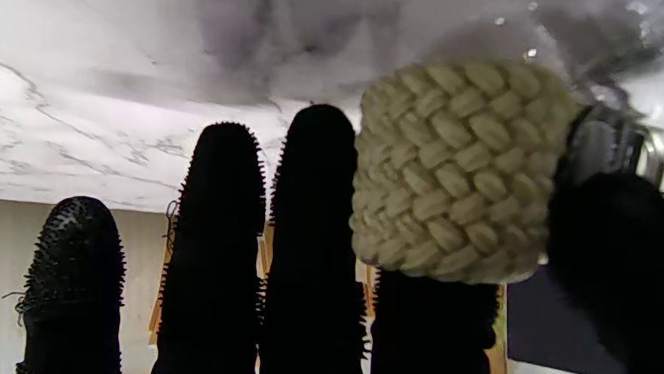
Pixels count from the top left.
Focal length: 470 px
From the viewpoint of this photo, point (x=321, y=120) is 10.1 centimeters away.
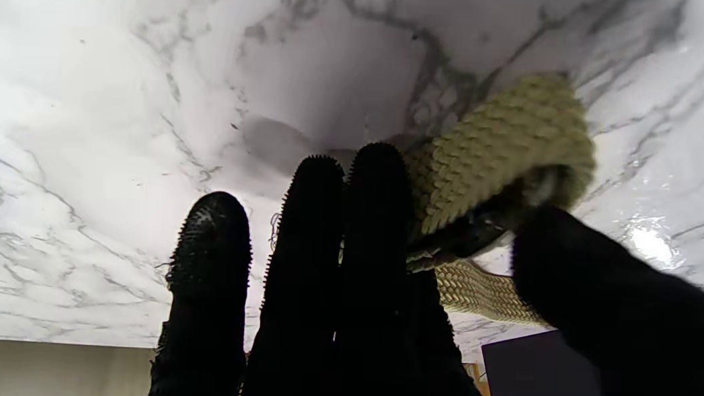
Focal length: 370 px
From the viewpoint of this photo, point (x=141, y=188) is 14.5 centimeters away.
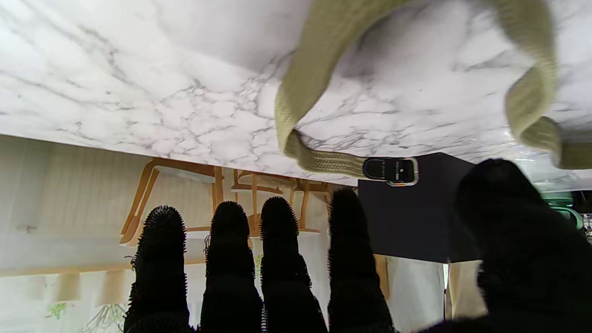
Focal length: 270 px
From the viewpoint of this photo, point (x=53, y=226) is 37.6 centimeters away.
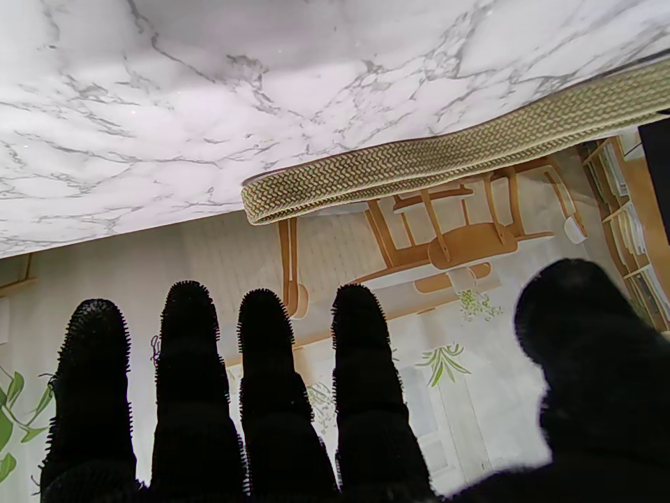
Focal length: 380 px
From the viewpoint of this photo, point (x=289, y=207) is 33.3 centimeters away.
